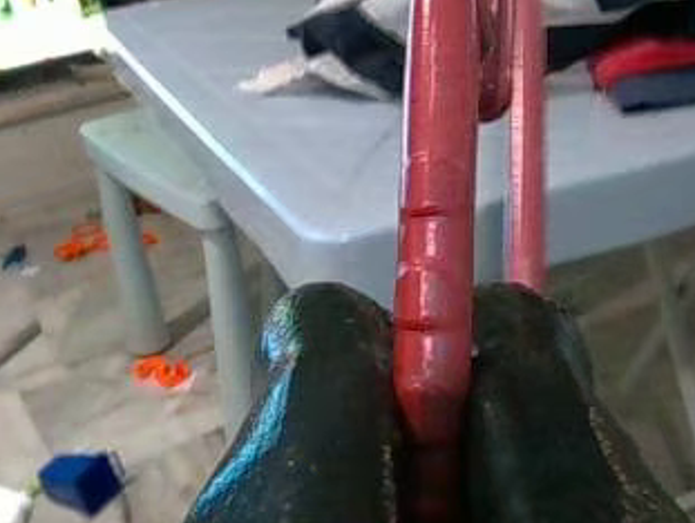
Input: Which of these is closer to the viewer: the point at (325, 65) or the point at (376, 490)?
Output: Should be the point at (376, 490).
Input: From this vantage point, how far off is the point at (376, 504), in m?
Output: Approximately 0.061 meters.
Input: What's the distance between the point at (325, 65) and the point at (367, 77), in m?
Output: Just about 0.038 meters.
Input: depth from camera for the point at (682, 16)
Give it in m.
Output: The camera is 0.545 meters from the point at (682, 16).
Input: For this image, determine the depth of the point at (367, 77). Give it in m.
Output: It's about 0.555 meters away.
